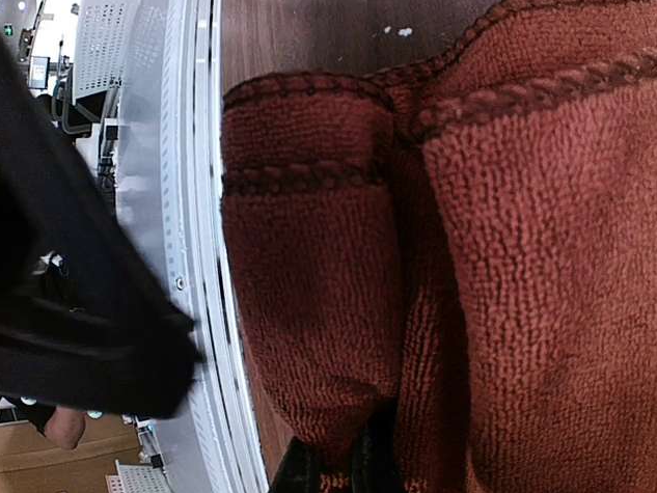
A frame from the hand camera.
Input: The rust-brown towel located at (x=493, y=267) is how far from the camera?
Output: 5.1 cm
Input: Let me know the depth of the spot at (x=284, y=289).
Output: 6.4 cm
Input: How much farther into the scene does the spot at (x=61, y=462) lie than the spot at (x=115, y=46)?
Output: 108.5 cm
Input: How far does the spot at (x=224, y=456) lie from the point of view of this shot?
Output: 23.1 cm
Input: Please tell me the depth of the spot at (x=375, y=480) as seen from the camera.
Output: 6.1 cm
Input: Give an estimate of the distance between the spot at (x=375, y=480) and the rust-brown towel located at (x=493, y=267).
Output: 4.8 cm
